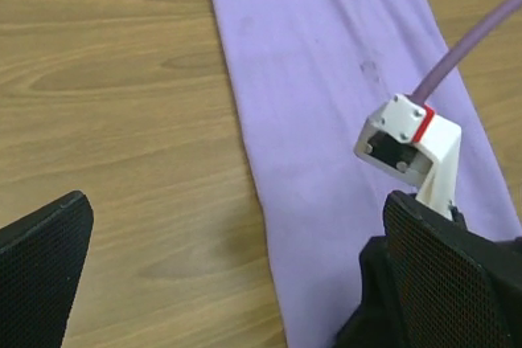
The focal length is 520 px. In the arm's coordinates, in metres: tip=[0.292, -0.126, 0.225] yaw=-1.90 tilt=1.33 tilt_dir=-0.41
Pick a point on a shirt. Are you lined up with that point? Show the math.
Shirt: at (316, 197)
Going straight down, the gripper lands at: (142, 299)
Gap right in the image: about 0.123 m
Gap up in the image: about 0.079 m
Image right, in the arm's axes = (cos(yaw), sin(yaw)) = (cos(-1.90), sin(-1.90)) = (-0.323, -0.946)
Image up, in the arm's axes = (-sin(yaw), cos(yaw)) = (0.946, -0.323)
Move = gap right * image right + gap up * image up = 0.123 * (-0.323, -0.946) + 0.079 * (0.946, -0.323) = (0.035, -0.142) m
Target = tip + move = (0.292, -0.126) + (0.035, -0.142) = (0.327, -0.268) m
Length of the move = sqrt(0.035^2 + (-0.142)^2) = 0.146 m
Lined up (within 0.02 m)? 0.146 >= 0.02, so no
